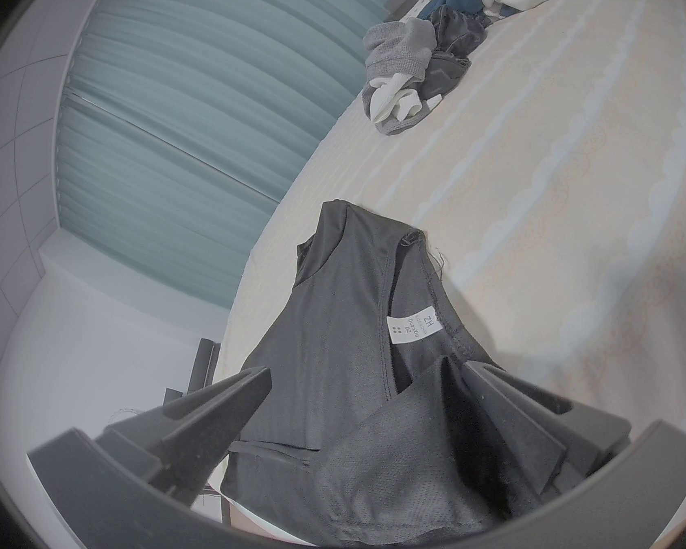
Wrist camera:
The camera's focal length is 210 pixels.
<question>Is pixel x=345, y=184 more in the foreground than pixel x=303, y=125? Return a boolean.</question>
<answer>true</answer>
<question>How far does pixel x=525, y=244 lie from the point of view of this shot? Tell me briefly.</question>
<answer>Approximately 9.9cm.</answer>
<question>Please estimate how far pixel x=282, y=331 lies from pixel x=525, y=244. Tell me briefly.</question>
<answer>approx 34.1cm</answer>
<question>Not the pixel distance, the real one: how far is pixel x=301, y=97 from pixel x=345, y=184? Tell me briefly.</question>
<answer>129.3cm or so.</answer>
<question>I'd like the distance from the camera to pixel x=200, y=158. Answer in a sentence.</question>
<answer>Pixel x=200, y=158 sits about 130.2cm away.</answer>
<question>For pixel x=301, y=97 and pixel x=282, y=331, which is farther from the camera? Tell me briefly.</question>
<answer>pixel x=301, y=97</answer>
